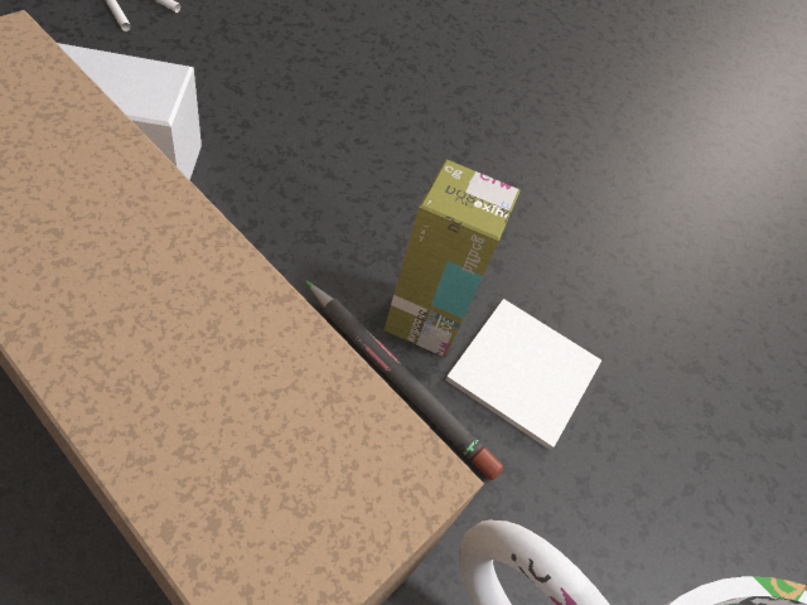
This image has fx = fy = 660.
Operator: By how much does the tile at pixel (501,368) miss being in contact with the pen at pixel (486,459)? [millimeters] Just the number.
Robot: 11
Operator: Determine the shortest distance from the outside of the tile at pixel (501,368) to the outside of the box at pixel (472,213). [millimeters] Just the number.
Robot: 5
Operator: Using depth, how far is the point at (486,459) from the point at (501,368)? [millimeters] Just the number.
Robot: 43
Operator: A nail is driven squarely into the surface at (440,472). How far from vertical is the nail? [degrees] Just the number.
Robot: 0
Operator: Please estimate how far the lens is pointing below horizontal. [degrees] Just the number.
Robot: 54
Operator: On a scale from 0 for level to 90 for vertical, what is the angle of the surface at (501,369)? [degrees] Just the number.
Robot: 0
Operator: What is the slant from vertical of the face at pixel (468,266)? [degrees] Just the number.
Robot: 0
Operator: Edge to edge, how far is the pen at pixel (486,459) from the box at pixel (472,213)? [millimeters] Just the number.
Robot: 7
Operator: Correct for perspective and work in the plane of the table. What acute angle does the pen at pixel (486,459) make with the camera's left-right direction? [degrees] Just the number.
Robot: 46
